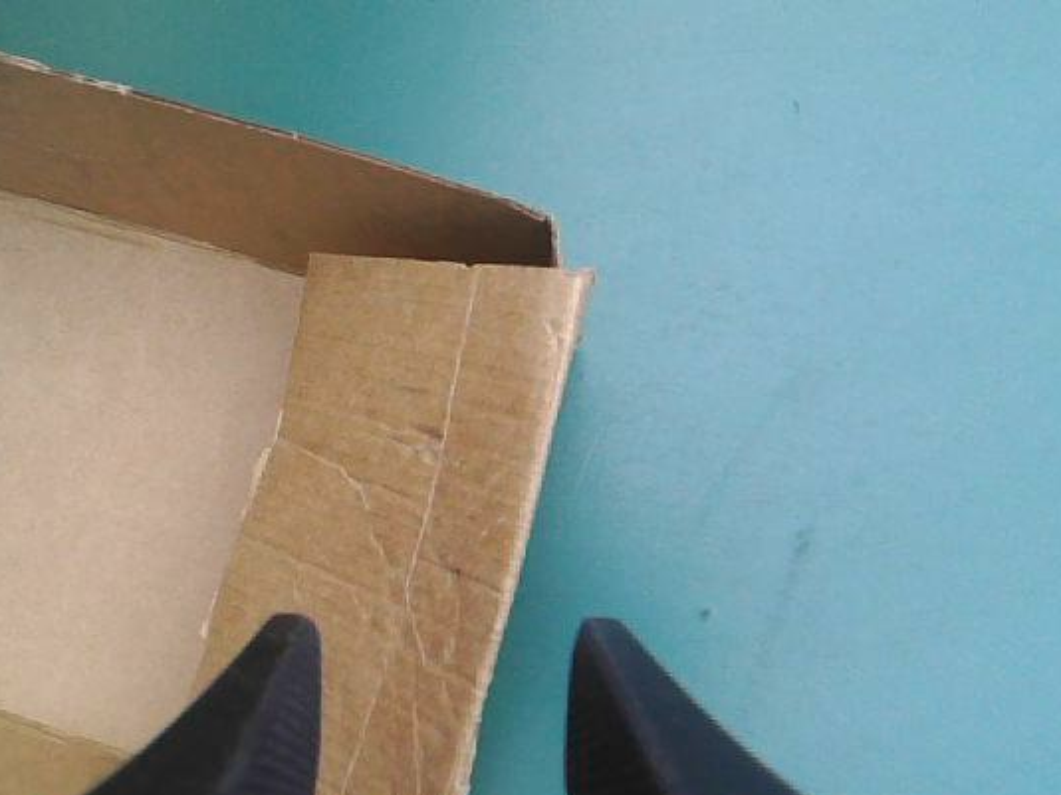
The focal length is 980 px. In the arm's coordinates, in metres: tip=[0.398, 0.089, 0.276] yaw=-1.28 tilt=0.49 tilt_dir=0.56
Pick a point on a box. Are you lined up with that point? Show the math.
Box: at (163, 375)
Spot straight below the gripper: (521, 596)
Offset right in the picture ≈ -0.123 m
Offset up in the picture ≈ 0.072 m
Picture right, in the arm's axes = (cos(yaw), sin(yaw)) = (cos(-1.28), sin(-1.28)) = (0.287, -0.958)
Picture up, in the arm's axes = (-sin(yaw), cos(yaw)) = (0.958, 0.287)
Move = offset right × picture right + offset up × picture up = -0.123 × (0.287, -0.958) + 0.072 × (0.958, 0.287) = (0.034, 0.138) m
New position = tip + move = (0.398, 0.089) + (0.034, 0.138) = (0.432, 0.227) m
Distance to move = √(0.034² + 0.138²) = 0.142 m
Lined up (within 0.02 m)? 0.142 ≥ 0.02, so no
